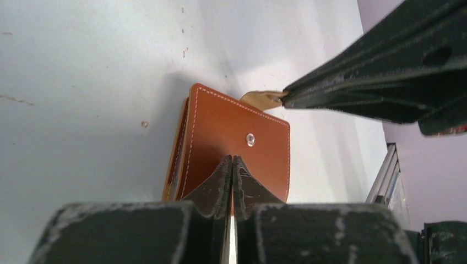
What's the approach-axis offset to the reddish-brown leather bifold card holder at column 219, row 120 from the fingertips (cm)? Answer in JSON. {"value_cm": 1.8}
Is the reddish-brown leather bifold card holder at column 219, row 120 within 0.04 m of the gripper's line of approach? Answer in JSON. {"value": true}
